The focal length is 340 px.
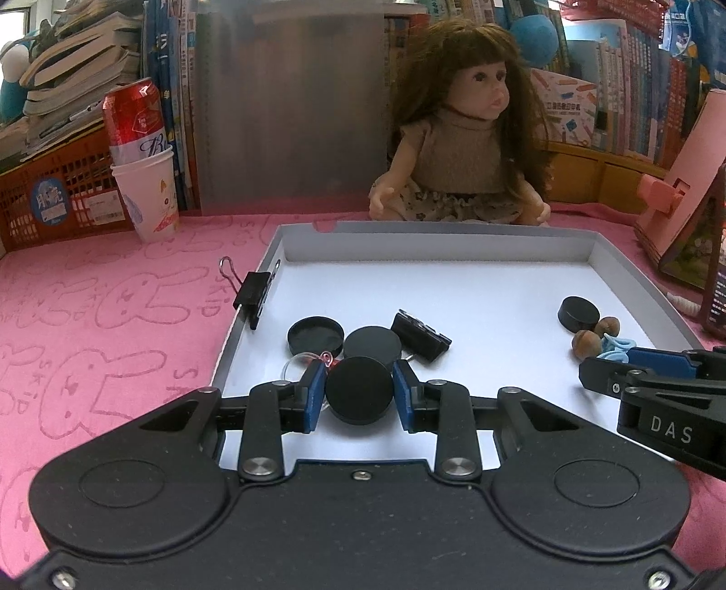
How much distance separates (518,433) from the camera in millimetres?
69

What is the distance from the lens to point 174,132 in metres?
0.33

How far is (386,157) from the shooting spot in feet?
1.23

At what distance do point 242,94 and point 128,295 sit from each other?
0.26 m

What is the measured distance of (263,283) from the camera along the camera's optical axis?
20.0 centimetres

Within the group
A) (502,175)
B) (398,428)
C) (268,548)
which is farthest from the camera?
(502,175)

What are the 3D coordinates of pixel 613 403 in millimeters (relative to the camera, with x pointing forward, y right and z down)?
(157, 156, 73)

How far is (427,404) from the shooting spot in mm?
101

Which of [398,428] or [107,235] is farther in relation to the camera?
[107,235]

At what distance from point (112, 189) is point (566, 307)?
0.51 m

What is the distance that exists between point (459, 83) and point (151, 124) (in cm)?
30.5

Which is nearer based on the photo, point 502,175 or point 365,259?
point 365,259

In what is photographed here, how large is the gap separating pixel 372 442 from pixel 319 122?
0.34m

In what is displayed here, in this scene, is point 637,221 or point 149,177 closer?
point 149,177

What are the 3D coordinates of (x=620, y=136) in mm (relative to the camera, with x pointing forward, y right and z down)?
(369, 398, -229)

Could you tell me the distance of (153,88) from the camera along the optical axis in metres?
0.25

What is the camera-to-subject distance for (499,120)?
0.954 ft

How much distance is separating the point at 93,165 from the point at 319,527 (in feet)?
1.59

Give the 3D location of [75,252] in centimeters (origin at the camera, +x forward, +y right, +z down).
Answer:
(32.5, -37.8, -4.4)

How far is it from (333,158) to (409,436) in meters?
0.32

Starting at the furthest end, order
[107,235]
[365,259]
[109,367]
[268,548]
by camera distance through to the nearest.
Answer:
[107,235], [365,259], [109,367], [268,548]

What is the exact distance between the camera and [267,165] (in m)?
0.38

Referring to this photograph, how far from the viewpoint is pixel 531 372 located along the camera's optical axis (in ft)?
0.60
